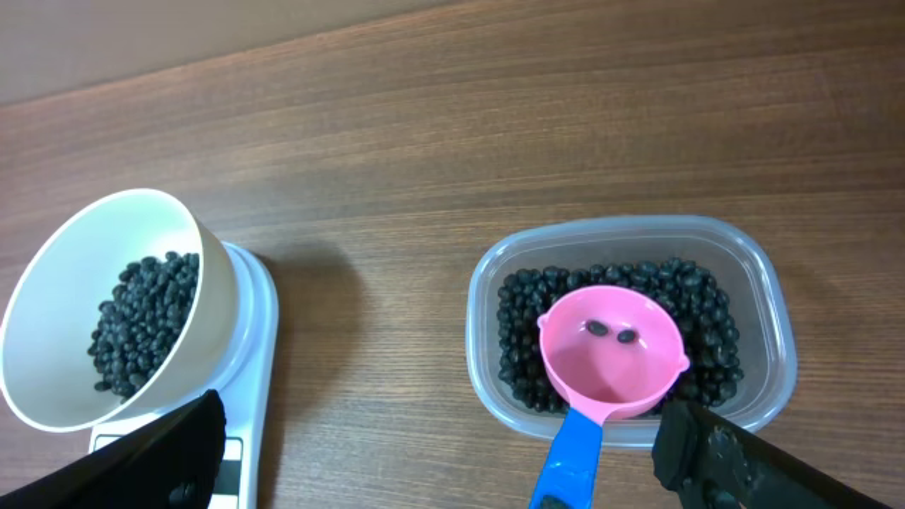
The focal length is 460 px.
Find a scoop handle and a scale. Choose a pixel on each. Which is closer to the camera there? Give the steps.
Scoop handle: at (567, 478), depth: about 21.0 cm
Scale: at (241, 379), depth: about 34.5 cm
Depths: 21.0 < 34.5
Closer: scoop handle
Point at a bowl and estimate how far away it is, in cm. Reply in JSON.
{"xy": [136, 225], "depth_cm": 35.8}
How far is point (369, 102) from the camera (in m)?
0.44
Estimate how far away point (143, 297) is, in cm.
34.4
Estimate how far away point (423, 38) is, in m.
0.45
